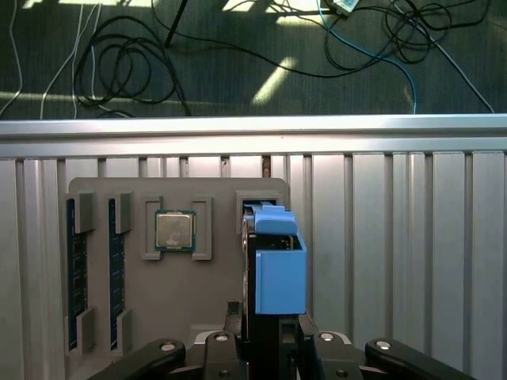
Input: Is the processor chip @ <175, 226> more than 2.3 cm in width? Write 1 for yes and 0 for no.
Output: 1
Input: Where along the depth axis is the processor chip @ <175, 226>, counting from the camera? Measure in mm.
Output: 282 mm
